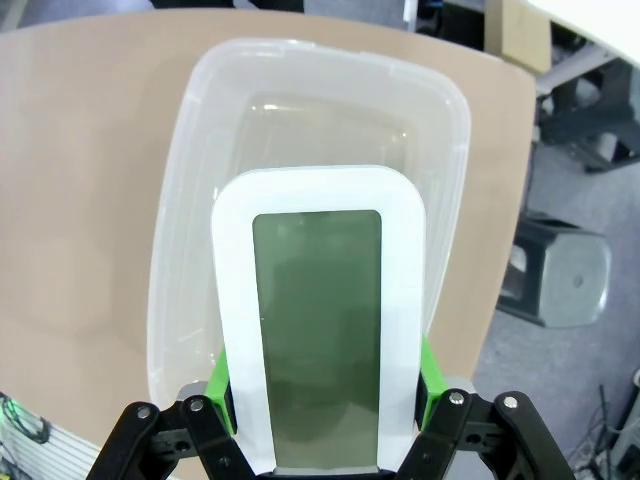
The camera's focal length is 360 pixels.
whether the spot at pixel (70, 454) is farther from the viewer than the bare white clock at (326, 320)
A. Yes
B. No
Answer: A. Yes
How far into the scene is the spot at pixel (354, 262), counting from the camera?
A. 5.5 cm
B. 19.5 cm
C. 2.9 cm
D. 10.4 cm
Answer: D. 10.4 cm
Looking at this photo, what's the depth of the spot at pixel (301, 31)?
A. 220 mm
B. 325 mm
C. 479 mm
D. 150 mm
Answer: B. 325 mm
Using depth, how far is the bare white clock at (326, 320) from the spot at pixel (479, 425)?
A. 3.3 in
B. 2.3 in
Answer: B. 2.3 in
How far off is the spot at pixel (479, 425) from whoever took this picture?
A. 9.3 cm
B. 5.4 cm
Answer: A. 9.3 cm
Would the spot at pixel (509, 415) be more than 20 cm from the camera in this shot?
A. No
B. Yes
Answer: A. No
